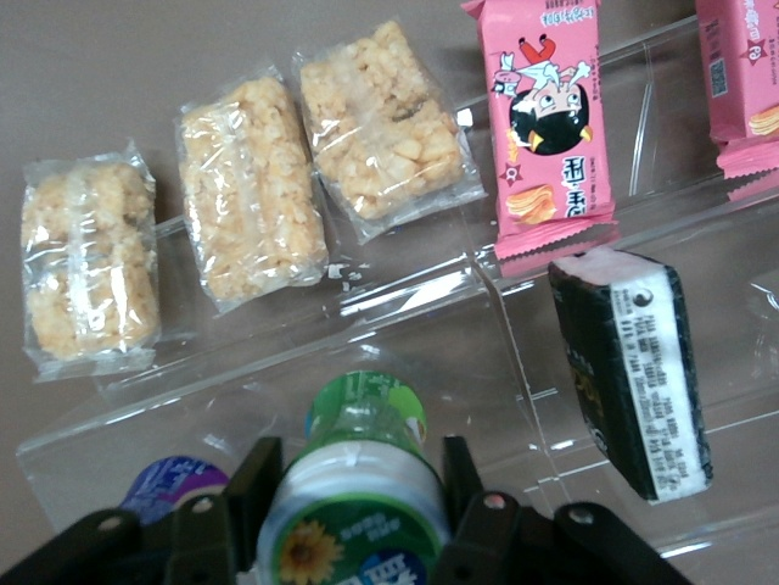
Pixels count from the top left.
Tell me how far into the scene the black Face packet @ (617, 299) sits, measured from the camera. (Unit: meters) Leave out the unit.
0.135
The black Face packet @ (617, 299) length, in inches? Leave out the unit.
3.3
